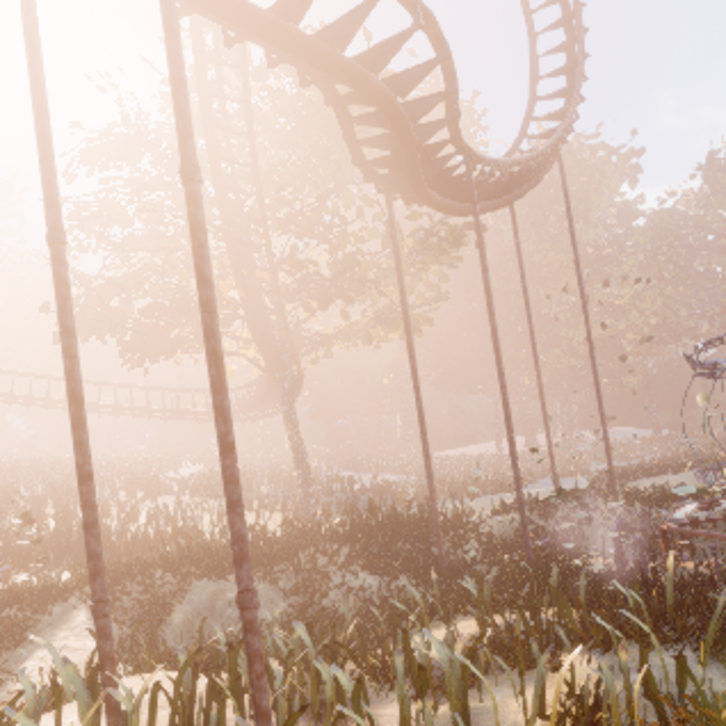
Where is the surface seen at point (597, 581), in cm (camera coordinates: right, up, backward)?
(471, -436, -1375)

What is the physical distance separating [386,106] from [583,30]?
53.9 feet

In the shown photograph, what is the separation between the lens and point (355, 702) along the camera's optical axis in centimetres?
601

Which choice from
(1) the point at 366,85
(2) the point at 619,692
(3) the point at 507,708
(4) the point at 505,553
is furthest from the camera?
(4) the point at 505,553

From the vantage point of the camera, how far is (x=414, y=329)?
34.3 meters

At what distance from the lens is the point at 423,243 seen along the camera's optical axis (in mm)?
30145

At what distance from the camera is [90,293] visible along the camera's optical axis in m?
30.6

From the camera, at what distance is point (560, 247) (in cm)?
7820

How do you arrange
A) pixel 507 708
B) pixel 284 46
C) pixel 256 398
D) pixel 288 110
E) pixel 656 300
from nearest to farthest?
pixel 507 708, pixel 284 46, pixel 288 110, pixel 256 398, pixel 656 300

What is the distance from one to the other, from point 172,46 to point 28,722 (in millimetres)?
5958

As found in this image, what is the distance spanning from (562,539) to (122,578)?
1109 cm

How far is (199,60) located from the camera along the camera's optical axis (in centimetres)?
2214

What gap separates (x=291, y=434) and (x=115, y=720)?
2361cm

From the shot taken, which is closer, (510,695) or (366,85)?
(510,695)

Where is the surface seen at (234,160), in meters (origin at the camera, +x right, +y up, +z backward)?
(-3.64, 5.95, -23.32)

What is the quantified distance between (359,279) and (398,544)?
476 inches

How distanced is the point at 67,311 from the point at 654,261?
76.0 m

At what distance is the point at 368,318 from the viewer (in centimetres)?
3517

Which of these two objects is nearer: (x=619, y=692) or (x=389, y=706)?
(x=619, y=692)

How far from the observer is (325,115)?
28.8 meters

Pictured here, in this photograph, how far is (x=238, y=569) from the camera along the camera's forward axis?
6736 millimetres

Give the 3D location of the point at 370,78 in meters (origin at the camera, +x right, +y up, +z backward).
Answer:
(0.23, 4.32, -11.73)

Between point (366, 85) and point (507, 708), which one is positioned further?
point (366, 85)
